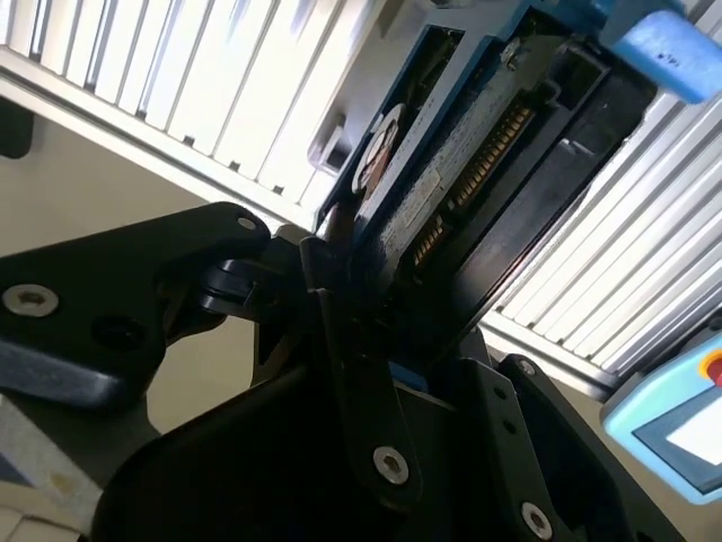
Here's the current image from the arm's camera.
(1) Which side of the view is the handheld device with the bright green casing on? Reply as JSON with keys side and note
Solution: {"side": "right", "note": "the casing is light blue, not bright green"}
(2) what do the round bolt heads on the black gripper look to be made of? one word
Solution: Metal
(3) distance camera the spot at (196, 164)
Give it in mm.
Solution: 369
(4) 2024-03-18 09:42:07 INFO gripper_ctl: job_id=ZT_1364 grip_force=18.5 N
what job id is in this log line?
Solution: The job id is ZT_1364.
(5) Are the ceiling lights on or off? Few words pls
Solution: on, brightly lit
